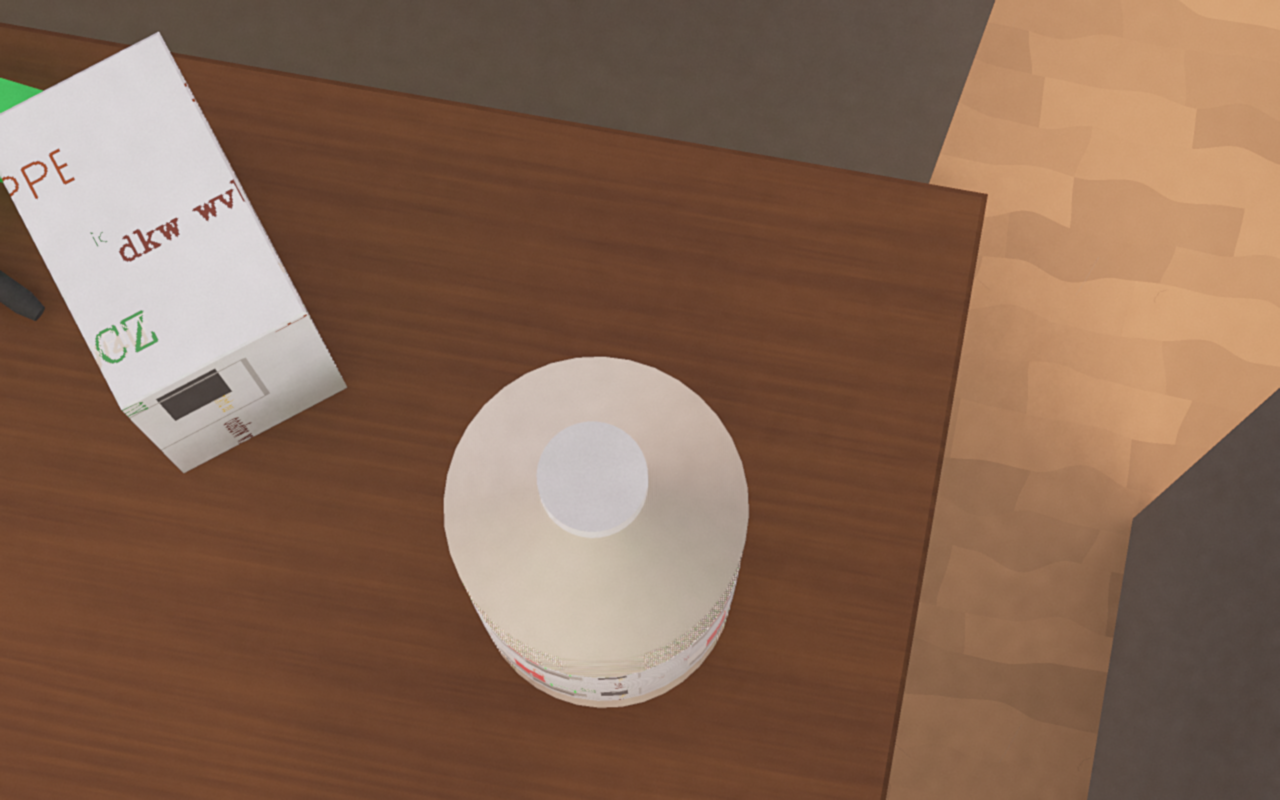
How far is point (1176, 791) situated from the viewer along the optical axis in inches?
75.00

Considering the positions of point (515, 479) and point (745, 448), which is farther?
point (745, 448)

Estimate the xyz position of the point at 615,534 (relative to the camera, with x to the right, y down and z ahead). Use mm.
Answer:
(-7, 37, 1115)

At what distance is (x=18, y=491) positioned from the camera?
141.2cm

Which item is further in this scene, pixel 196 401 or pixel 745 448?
pixel 745 448

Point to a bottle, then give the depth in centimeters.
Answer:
[598, 528], 109.8 centimeters

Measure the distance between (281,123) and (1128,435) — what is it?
100.6cm

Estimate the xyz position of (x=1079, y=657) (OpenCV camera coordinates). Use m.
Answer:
(0.250, 0.147, 2.326)

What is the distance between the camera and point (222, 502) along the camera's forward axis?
141.2 cm

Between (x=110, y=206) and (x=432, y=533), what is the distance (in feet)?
0.685

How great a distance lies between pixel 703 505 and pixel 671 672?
0.173 metres

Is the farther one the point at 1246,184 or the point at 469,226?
the point at 1246,184

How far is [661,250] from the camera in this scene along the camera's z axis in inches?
56.03

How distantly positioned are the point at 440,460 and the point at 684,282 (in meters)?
0.105

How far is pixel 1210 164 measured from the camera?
93.04 inches

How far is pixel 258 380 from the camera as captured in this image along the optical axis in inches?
51.85

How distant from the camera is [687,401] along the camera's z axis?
1173mm

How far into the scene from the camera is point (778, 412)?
141.5 cm
